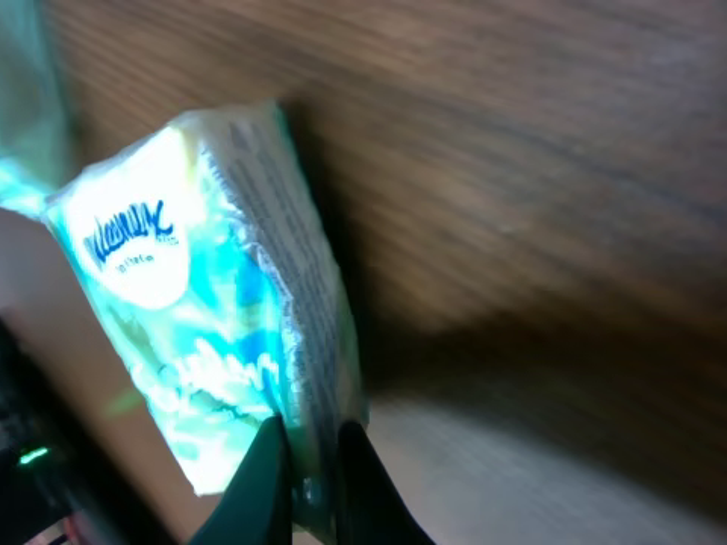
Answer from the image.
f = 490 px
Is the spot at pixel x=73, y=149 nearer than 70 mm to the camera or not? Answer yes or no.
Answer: No.
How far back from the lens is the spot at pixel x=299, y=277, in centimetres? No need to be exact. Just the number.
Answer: 8
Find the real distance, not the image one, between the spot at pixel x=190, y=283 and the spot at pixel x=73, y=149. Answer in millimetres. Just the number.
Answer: 110
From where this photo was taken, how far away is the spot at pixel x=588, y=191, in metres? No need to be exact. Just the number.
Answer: 0.06
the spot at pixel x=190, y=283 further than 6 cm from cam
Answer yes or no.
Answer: Yes.
